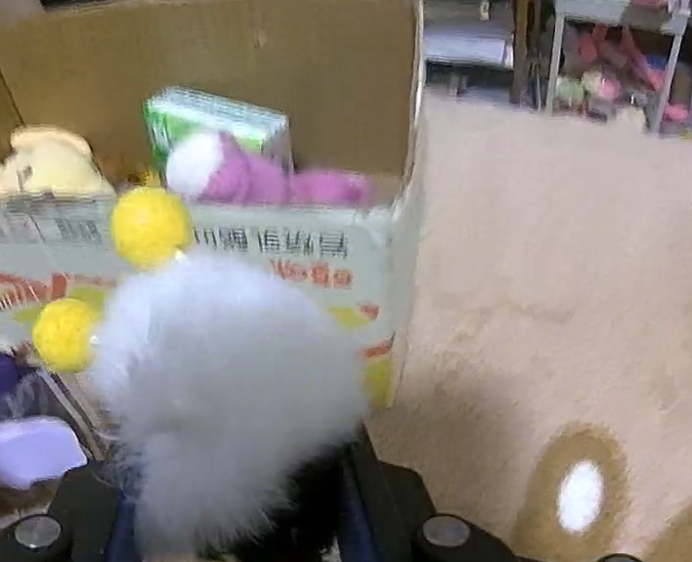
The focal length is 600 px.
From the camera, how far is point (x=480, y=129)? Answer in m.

Approximately 0.358 m.

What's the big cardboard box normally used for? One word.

Storage

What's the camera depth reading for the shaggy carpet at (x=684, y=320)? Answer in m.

Approximately 0.262 m.

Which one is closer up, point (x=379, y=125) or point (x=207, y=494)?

Point (x=207, y=494).

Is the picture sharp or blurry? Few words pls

Blurry, looks like motion blur

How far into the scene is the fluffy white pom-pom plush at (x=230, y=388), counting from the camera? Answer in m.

Approximately 0.085 m.

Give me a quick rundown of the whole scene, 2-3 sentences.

A fluffy white item with yellow balls attached is at the gripper, in front of an open cardboard box holding soft toys and a green and white package. The floor to the right is covered in beige carpet with a brown and white spot pattern near the bottom. Shelving or furniture legs and a pile of colourful items are visible in the background.

